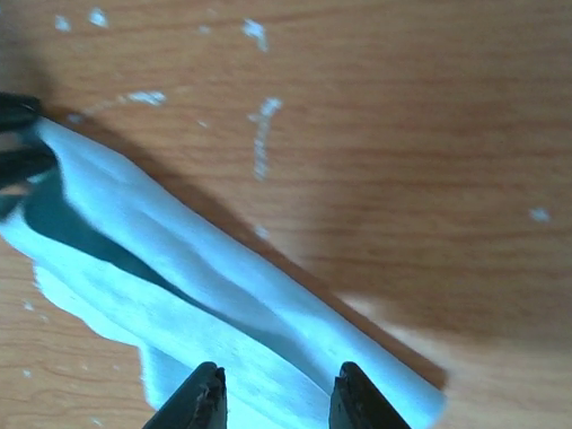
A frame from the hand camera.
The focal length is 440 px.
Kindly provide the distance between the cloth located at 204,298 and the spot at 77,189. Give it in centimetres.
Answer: 4.5 cm
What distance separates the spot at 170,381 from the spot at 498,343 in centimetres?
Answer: 9.0 cm
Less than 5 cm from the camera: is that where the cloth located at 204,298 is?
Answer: nope
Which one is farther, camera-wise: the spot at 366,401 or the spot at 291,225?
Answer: the spot at 291,225
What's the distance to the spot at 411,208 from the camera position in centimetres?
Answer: 10.3 cm
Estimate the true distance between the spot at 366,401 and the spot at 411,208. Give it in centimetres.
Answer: 4.7 cm
